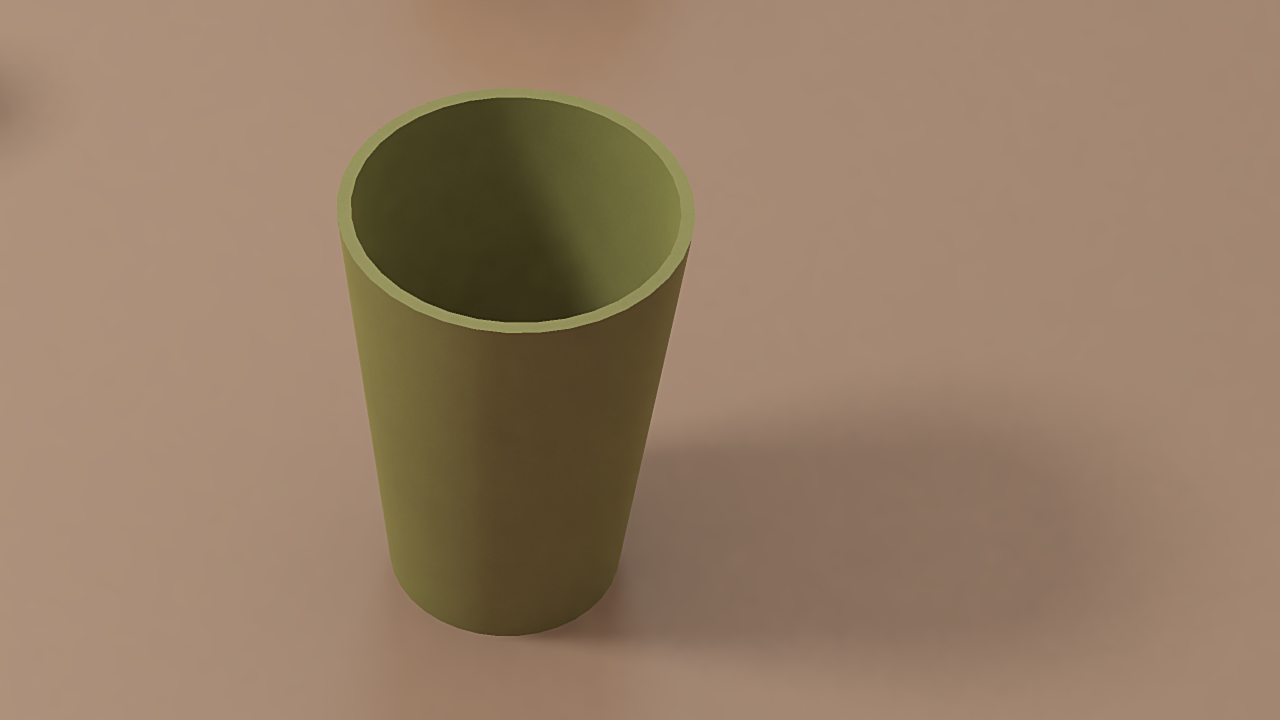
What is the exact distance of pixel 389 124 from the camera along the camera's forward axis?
85.6cm

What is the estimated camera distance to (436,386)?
0.832 m

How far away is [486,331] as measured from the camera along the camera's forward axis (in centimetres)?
81.2

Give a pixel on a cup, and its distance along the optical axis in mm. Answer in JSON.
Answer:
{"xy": [503, 402], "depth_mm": 830}

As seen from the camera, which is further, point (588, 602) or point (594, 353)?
point (588, 602)

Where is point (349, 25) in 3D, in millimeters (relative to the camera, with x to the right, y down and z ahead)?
(-77, -89, 1046)

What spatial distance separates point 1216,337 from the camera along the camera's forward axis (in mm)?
977

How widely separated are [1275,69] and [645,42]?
16.9cm

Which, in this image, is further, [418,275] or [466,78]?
[466,78]

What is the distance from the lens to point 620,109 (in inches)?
40.43

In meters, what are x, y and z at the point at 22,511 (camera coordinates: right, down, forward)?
(-0.144, 0.035, 0.918)

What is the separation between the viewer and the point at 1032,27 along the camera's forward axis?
3.472 feet

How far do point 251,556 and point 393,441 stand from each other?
6.8cm

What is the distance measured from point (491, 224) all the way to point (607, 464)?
6.4 cm

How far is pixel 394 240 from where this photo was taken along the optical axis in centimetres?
87.1

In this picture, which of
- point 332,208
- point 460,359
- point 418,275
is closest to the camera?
point 460,359

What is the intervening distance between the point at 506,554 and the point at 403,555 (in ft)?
0.104

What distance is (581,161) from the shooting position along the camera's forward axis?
871 millimetres
